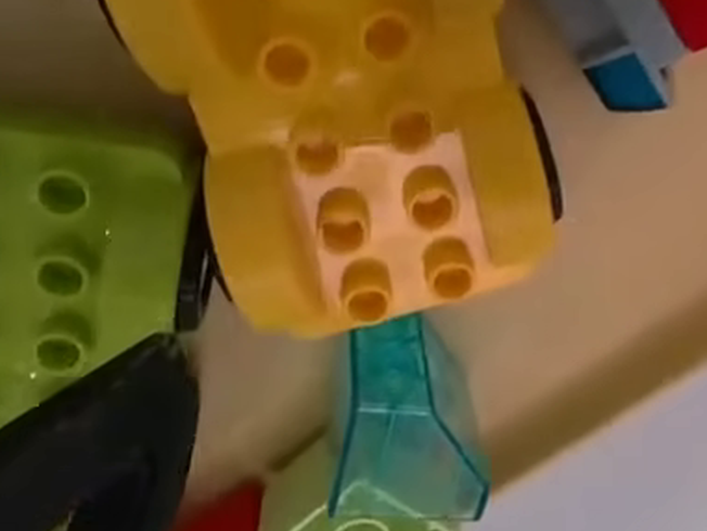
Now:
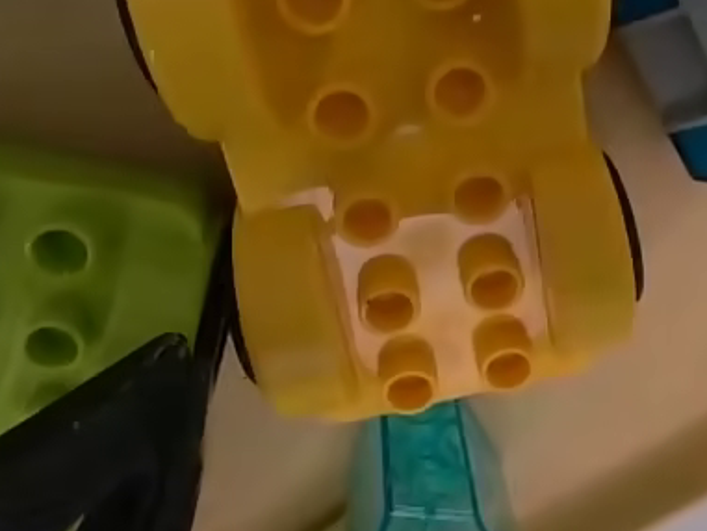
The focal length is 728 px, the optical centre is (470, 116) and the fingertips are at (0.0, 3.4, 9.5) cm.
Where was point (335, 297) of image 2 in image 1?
[297, 225]
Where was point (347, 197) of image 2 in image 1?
[299, 137]
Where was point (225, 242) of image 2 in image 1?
[200, 180]
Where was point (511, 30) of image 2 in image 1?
out of view
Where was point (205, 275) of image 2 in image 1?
[186, 213]
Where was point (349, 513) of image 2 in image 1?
[330, 426]
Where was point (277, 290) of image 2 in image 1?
[245, 220]
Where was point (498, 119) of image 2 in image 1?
[422, 62]
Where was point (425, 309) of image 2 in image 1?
[376, 232]
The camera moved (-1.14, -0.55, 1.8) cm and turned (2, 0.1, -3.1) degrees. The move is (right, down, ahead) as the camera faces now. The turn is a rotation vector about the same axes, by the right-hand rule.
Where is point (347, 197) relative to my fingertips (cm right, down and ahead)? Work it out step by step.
Same point in image 1: (299, 137)
Lens distortion: small
Corrected for the turn = (299, 137) rotated by (-2, -0.1, 3.1) degrees = (296, 153)
Disparity in x = 296 - 347 = -51 px
Pixels from centre = 296 - 470 = -174 px
Depth = (focal length × move right - pixels from centre × move ahead) / disparity = (728 × (-1.14) - (-174) × 1.8) / (-51) = (-829.92 - (-313.2)) / (-51) = -516.72 / (-51) = 10.1 cm
Right of the camera = (x - centre x) × depth / focal length = (347 - 470) × 10.1 / 728 = -1.7 cm
Down from the camera = (y - centre y) × depth / focal length = (197 - 116) × 10.1 / 728 = 1.1 cm
From the fingertips = (right, down, depth) - fingertips = (-1.7, 1.1, 10.1) - (0.0, 3.4, 9.5) = (-1.7, -2.3, 0.6) cm
Is that point where the fingertips would close? no
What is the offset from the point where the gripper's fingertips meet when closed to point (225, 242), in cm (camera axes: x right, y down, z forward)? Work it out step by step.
Same point in image 1: (200, 180)
Lens distortion: small
Corrected for the turn = (200, 180) rotated by (-2, -0.1, 3.1) degrees = (194, 191)
Disparity in y = 191 - 242 = -51 px
Pixels from centre = 191 - 116 = 75 px
Depth = (focal length × move down - pixels from centre × move ahead) / disparity = (728 × (-0.55) - 75 × 1.8) / (-51) = (-400.4 - 135) / (-51) = -535.4 / (-51) = 10.5 cm
Right of the camera = (x - centre x) × depth / focal length = (225 - 470) × 10.5 / 728 = -3.5 cm
Down from the camera = (y - centre y) × depth / focal length = (242 - 116) × 10.5 / 728 = 1.8 cm
From the fingertips = (right, down, depth) - fingertips = (-3.5, 1.8, 10.5) - (0.0, 3.4, 9.5) = (-3.5, -1.6, 1.0) cm
Is that point where the fingertips would close? no
